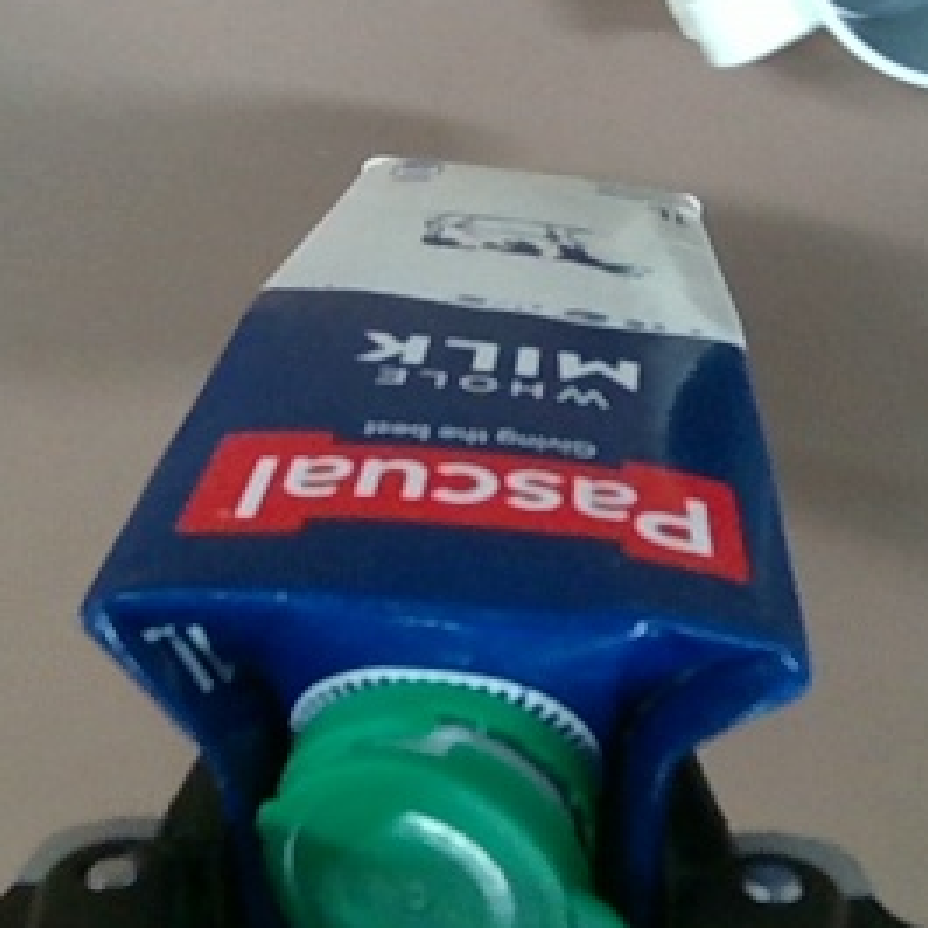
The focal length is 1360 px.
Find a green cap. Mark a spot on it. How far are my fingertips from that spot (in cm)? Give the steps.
Where the fingertips would meet: at (458, 815), depth ≈ 16.4 cm
Green cap: at (428, 821), depth ≈ 11.5 cm
Forward = object depth - fingertip depth = 11.5 - 16.4 = -4.9 cm
Right of the fingertips ≈ 0.1 cm
Down from the fingertips ≈ -1.8 cm
Distance = sqrt(forward^2 + right^2 + down^2) = sqrt((-4.9)^2 + 0.1^2 + (-1.8)^2) = 5.2 cm
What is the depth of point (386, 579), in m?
0.12
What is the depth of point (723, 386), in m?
0.16
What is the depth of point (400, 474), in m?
0.14
